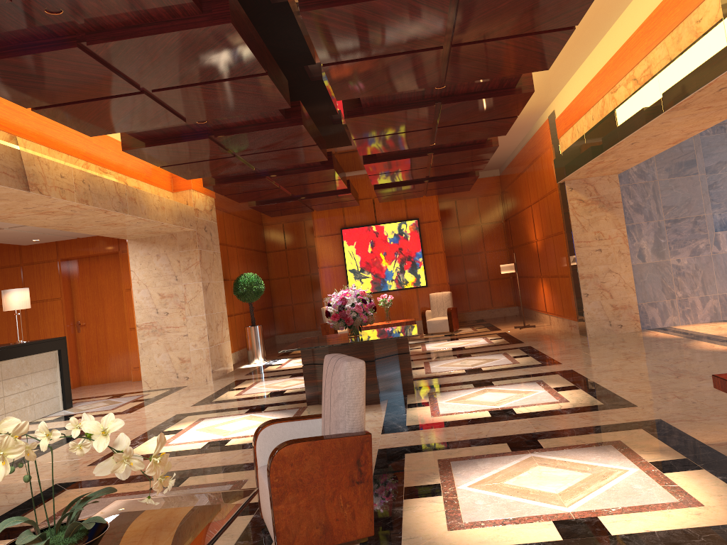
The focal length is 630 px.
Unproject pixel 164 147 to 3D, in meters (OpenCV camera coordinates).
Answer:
(-2.37, -1.18, 7.49)

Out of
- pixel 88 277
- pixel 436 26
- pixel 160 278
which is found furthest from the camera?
pixel 88 277

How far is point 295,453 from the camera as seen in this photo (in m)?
3.26

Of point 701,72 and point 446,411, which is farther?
point 446,411

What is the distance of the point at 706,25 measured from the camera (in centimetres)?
558

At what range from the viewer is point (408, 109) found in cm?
716

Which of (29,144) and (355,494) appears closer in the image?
(355,494)

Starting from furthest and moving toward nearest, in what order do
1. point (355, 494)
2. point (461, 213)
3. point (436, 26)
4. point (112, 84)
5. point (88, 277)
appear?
1. point (461, 213)
2. point (88, 277)
3. point (112, 84)
4. point (436, 26)
5. point (355, 494)

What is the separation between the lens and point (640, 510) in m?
3.33

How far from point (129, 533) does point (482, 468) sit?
101 inches

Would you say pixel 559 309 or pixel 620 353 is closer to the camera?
pixel 620 353

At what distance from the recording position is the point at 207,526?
8.18 feet

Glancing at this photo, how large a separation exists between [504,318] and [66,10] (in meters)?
14.5

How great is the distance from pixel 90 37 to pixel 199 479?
3.42m

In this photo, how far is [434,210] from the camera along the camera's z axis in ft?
52.0

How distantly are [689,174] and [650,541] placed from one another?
9489 mm

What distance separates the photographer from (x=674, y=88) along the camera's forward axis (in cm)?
614

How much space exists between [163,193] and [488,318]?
10190 millimetres

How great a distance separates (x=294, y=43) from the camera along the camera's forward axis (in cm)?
710

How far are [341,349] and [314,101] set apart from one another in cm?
399

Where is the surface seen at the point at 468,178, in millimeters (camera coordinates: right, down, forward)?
(2158, -1420, 12964)

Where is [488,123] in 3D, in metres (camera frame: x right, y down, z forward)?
(1.65, -1.64, 8.34)

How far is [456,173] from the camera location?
501 inches
